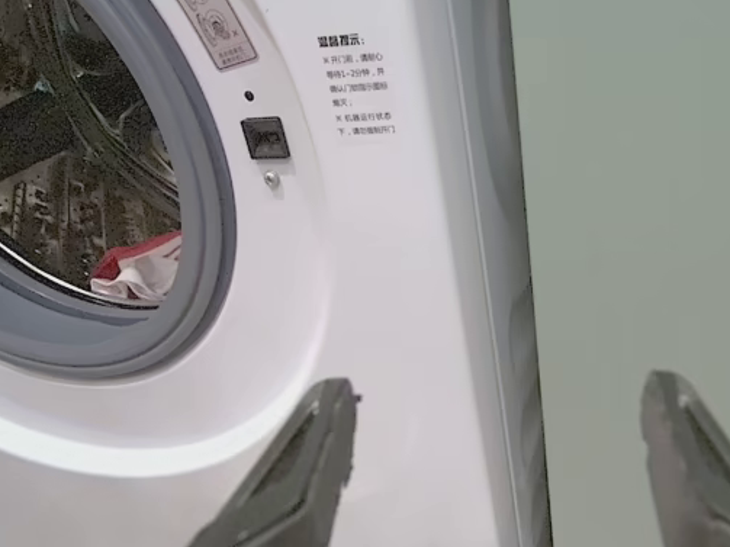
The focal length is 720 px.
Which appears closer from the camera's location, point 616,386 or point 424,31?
point 424,31

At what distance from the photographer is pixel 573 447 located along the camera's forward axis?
1.377ft

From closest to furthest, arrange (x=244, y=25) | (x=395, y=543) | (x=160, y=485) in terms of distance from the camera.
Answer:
(x=244, y=25) → (x=395, y=543) → (x=160, y=485)

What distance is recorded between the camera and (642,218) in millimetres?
328

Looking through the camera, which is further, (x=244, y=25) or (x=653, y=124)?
(x=244, y=25)

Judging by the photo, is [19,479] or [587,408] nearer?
[587,408]

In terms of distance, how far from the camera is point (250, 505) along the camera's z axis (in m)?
0.08

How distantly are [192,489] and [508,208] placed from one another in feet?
1.12

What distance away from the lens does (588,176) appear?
0.33 metres

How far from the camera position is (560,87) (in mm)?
310

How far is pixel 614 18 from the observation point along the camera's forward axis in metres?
0.29

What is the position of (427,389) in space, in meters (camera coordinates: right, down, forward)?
(0.039, 0.072, 0.428)

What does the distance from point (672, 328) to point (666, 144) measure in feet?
0.34

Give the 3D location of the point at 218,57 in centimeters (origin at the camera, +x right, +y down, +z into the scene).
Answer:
(-7.3, -10.9, 37.9)

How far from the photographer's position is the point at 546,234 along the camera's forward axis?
1.149 ft

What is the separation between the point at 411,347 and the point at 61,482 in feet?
1.17

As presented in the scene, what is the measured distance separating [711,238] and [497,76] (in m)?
0.13

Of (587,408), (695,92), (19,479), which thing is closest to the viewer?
(695,92)

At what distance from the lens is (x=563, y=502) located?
448 mm

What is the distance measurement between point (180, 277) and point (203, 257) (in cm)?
2.6

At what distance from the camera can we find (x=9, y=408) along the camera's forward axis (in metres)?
0.61

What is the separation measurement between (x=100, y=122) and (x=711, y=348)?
0.74 metres

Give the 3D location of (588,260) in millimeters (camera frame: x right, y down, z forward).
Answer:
(115, -6, 350)
